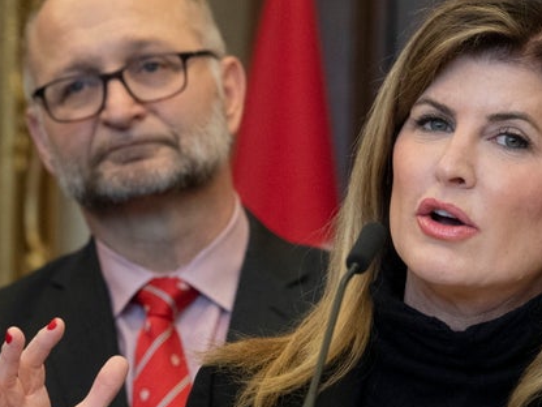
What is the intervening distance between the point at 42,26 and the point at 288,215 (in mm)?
1050

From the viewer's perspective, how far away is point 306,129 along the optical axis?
20.3 ft

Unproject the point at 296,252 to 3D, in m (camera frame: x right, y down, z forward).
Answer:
(0.05, 0.09, 5.30)

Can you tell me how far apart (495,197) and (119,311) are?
1.42 metres

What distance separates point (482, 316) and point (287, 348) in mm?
296

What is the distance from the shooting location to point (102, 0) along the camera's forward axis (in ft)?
17.3

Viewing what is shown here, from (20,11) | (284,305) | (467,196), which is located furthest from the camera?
(20,11)

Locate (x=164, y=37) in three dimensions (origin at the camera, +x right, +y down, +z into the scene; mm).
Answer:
(-194, -303, 5272)

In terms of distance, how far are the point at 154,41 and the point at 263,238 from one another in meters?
0.41

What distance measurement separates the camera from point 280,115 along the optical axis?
627cm

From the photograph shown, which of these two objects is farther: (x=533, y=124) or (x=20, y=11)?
(x=20, y=11)

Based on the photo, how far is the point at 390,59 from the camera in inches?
267

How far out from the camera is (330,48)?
673 centimetres

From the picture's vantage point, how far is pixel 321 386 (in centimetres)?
401

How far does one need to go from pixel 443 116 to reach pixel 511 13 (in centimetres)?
20

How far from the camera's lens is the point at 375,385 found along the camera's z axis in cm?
405

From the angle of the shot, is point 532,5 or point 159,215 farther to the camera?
point 159,215

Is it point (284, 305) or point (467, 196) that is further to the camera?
point (284, 305)

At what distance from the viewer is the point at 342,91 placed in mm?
6682

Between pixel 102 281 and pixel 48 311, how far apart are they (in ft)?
0.38

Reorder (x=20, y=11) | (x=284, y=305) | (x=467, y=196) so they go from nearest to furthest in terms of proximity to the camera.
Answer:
(x=467, y=196) → (x=284, y=305) → (x=20, y=11)

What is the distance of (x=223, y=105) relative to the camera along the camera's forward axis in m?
5.39

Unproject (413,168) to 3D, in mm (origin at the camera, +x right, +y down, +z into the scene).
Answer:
(190, -46, 3849)
